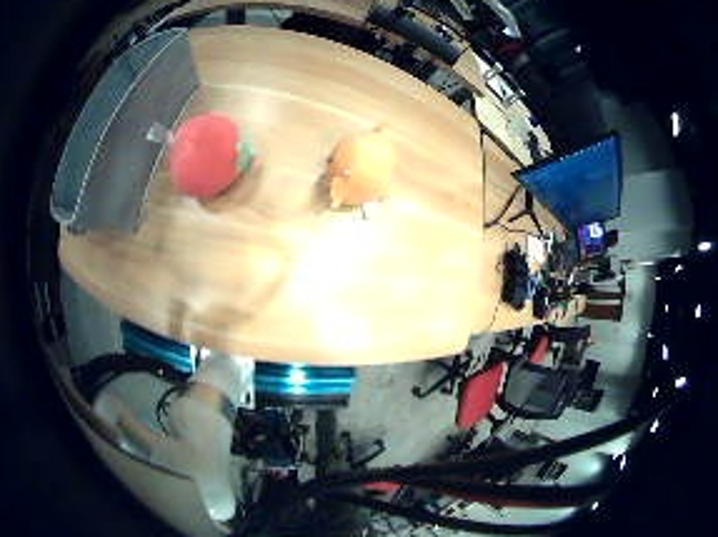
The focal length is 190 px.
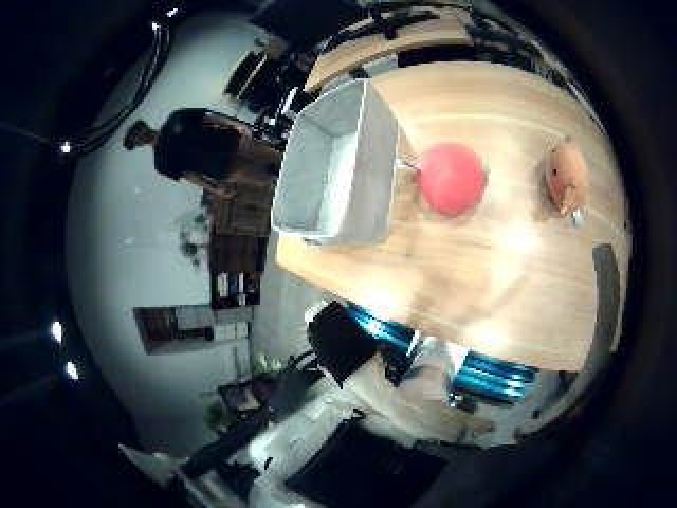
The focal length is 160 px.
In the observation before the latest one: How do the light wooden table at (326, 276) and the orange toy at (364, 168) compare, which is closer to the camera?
The closer one is the orange toy.
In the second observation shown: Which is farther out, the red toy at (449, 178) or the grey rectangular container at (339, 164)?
The grey rectangular container is the farther one.
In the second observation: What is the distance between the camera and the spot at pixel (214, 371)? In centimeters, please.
I'd say 221.3 cm.
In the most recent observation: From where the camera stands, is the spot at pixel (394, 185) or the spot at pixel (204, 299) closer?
That would be the spot at pixel (394, 185).
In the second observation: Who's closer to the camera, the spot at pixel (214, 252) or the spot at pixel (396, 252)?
The spot at pixel (396, 252), I think.
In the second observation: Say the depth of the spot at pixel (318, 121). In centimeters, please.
About 38.6 cm from the camera.
